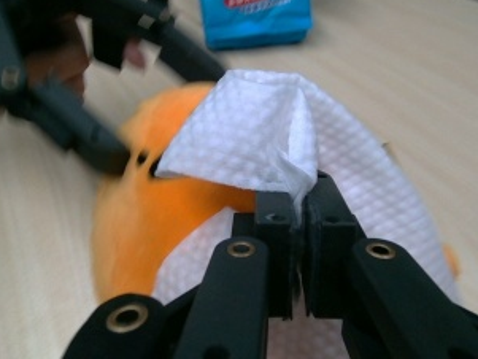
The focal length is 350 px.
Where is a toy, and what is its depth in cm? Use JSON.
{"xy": [159, 216], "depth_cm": 10.1}
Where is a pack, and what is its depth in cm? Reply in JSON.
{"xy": [253, 10], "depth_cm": 34.1}
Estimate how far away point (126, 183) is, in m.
0.121
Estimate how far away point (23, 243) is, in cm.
20.8
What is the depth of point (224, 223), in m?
0.094
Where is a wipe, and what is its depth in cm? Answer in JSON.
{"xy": [269, 137], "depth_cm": 9.3}
